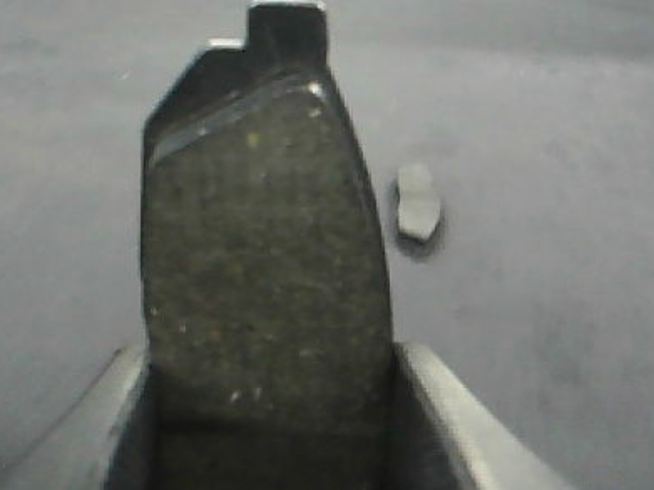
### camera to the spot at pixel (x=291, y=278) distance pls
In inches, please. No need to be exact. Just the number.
5

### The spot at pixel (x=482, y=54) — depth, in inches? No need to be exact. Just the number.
36

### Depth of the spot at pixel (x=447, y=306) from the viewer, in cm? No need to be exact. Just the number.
58

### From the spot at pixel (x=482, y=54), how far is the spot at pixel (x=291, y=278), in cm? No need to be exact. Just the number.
82

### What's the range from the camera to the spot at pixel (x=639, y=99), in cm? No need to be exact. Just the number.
84

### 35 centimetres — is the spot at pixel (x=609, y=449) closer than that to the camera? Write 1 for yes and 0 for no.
0

